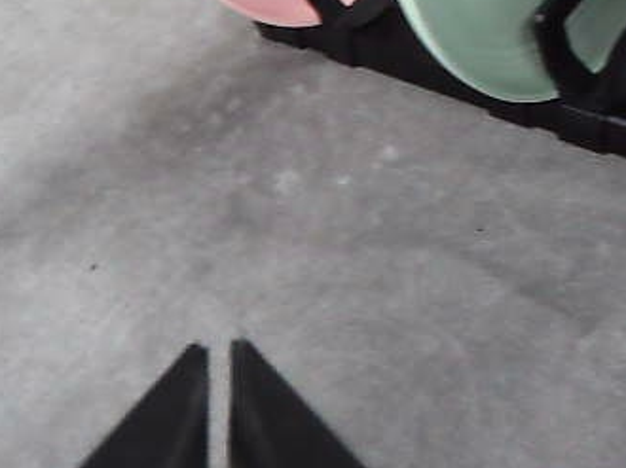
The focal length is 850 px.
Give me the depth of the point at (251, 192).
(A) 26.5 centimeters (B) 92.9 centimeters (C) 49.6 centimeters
(C) 49.6 centimeters
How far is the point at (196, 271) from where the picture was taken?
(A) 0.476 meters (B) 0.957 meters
(A) 0.476 meters
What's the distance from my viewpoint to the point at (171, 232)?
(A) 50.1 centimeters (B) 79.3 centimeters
(A) 50.1 centimeters
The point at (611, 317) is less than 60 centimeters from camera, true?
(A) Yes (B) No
(A) Yes
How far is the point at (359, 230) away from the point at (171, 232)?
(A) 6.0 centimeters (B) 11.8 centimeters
(B) 11.8 centimeters
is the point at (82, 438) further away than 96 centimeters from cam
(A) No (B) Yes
(A) No
